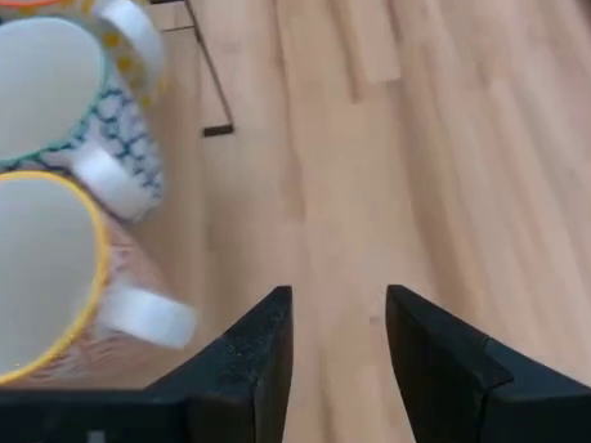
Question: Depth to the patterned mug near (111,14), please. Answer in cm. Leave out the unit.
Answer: 22.1

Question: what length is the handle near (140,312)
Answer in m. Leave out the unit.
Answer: 0.036

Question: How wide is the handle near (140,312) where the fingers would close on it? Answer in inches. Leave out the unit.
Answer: 0.7

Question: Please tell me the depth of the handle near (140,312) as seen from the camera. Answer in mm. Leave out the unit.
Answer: 161

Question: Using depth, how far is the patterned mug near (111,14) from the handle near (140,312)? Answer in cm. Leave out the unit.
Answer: 16.3

